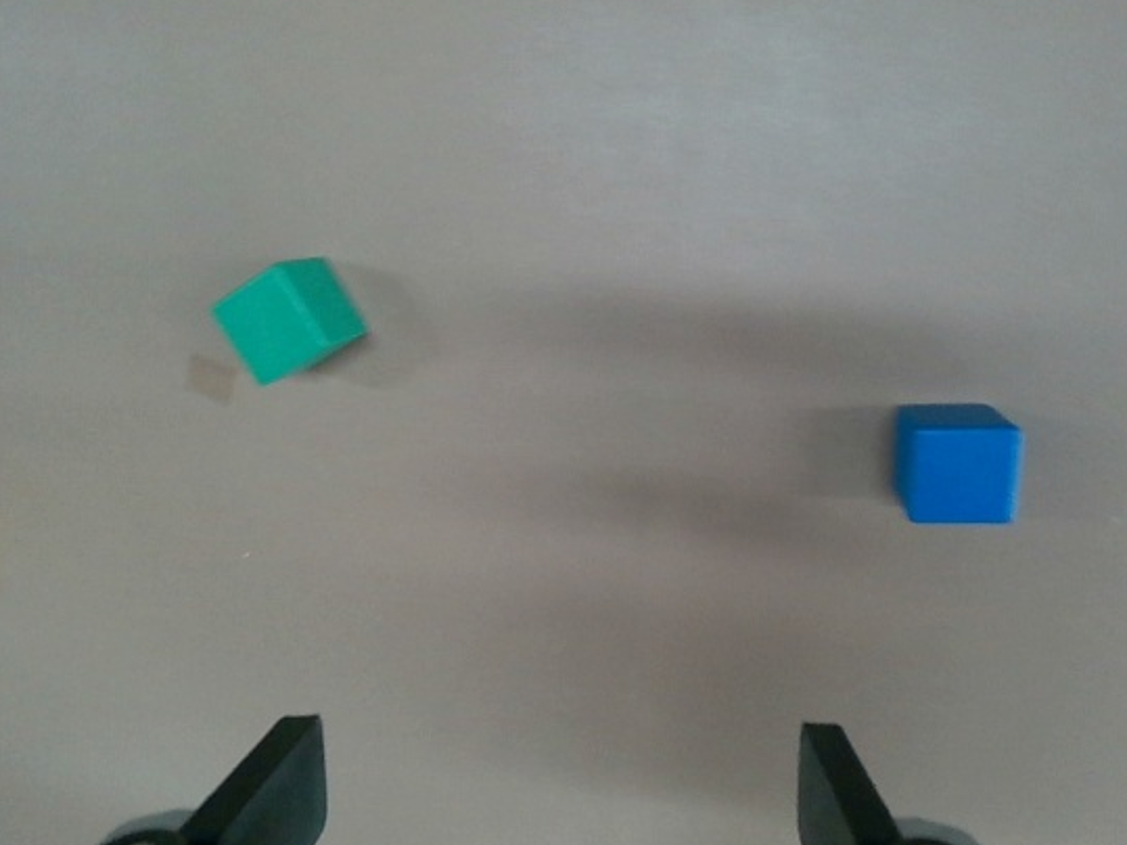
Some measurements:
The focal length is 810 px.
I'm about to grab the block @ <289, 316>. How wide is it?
Approx. 2.6in
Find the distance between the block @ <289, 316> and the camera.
Approx. 16.4in
